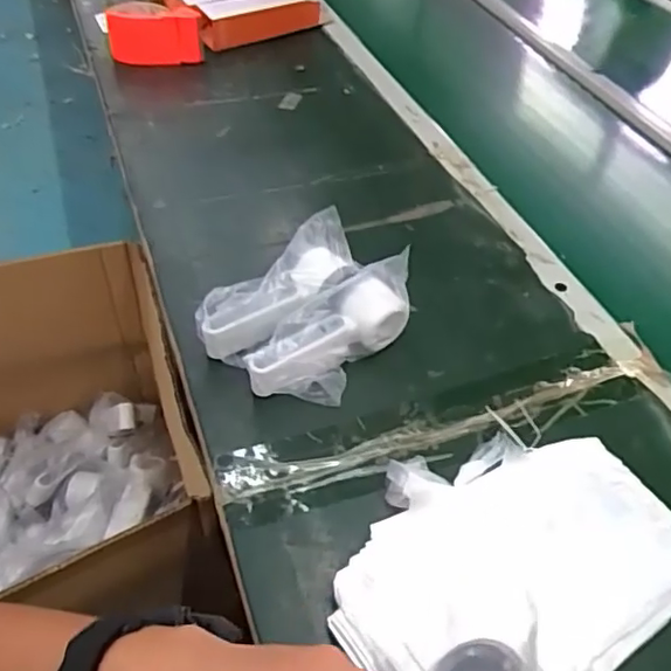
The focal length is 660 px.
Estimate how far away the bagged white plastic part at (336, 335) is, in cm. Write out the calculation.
Edges: (253, 393), (410, 248)
True span ~ 20.0 cm
Span in pixels = sqrt((410 - 253)**2 + (393 - 248)**2) = 214 px
Depth = focal length * true span / span in pixels = 660 * 20.0 / 214 = 61.7 cm
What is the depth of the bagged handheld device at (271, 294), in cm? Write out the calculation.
Edges: (202, 342), (346, 236)
True span ~ 17.3 cm
Span in pixels = sqrt((346 - 202)**2 + (342 - 236)**2) = 179 px
Depth = focal length * true span / span in pixels = 660 * 17.3 / 179 = 63.8 cm
